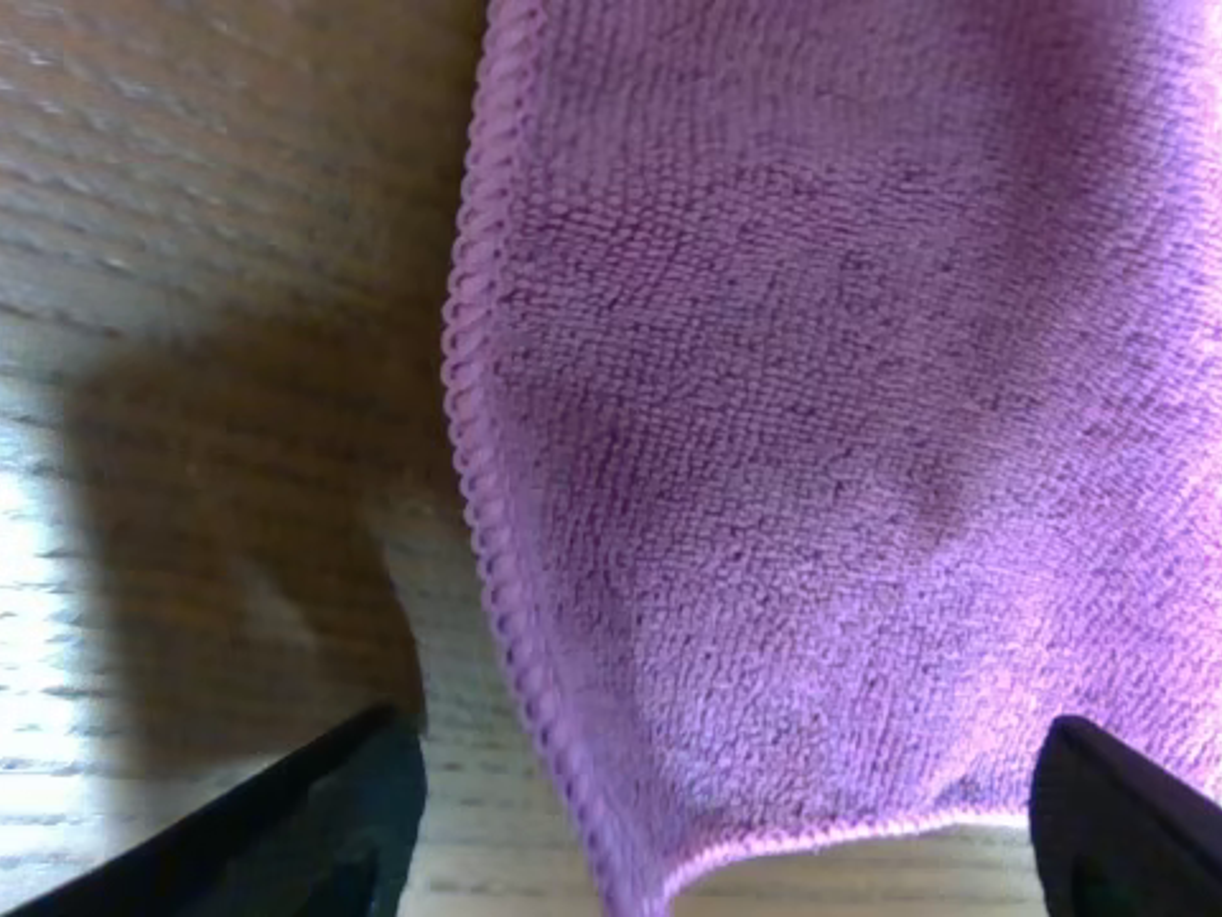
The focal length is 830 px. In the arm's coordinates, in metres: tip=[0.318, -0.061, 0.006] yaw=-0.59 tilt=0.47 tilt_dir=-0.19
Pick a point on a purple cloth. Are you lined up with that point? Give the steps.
Purple cloth: at (989, 342)
Spot straight below the gripper: (671, 694)
Gap right in the image ≈ 0.047 m
Gap up in the image ≈ 0.043 m
Image right, in the arm's axes = (cos(yaw), sin(yaw)) = (cos(-0.59), sin(-0.59)) = (0.831, -0.556)
Image up, in the arm's axes = (-sin(yaw), cos(yaw)) = (0.556, 0.831)
Move = gap right · image right + gap up · image up = 0.047 · (0.831, -0.556) + 0.043 · (0.556, 0.831) = (0.063, 0.010) m
New position = tip + move = (0.318, -0.061) + (0.063, 0.010) = (0.381, -0.051) m
Distance to move = √(0.063² + 0.010²) = 0.064 m
Lined up (within 0.02 m)? 0.064 ≥ 0.02, so no
